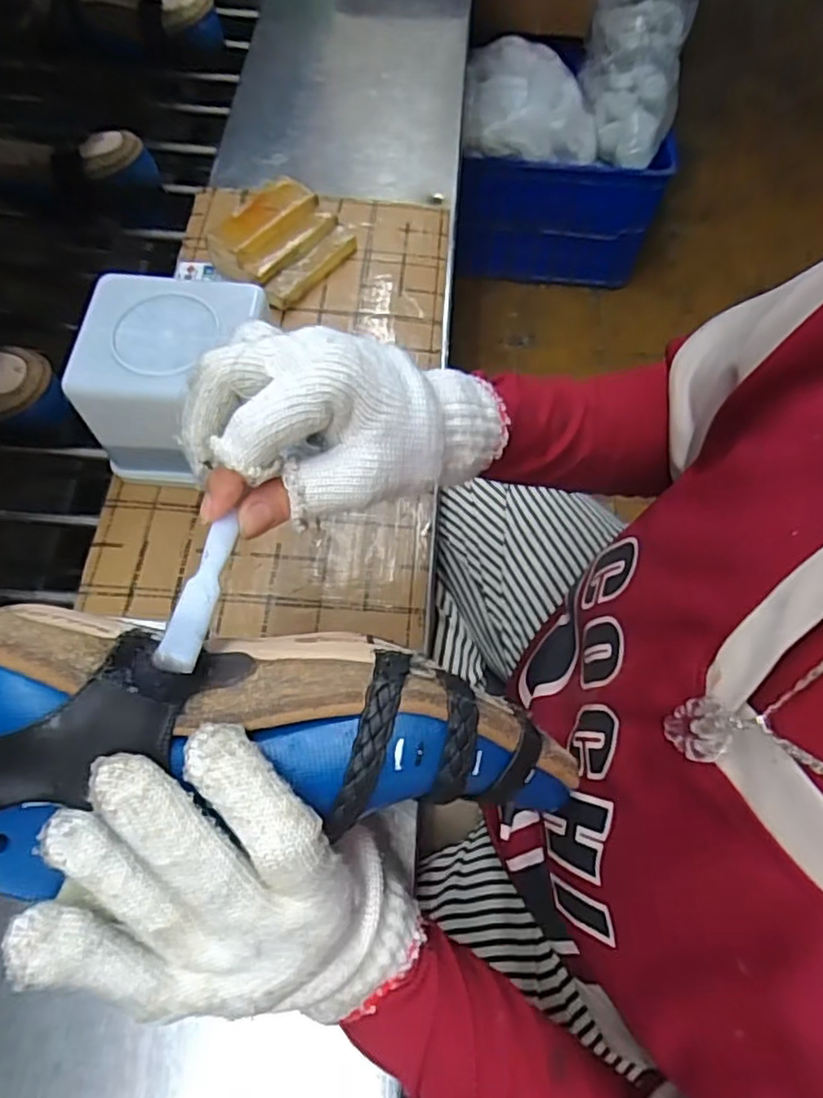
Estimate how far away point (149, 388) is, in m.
0.388
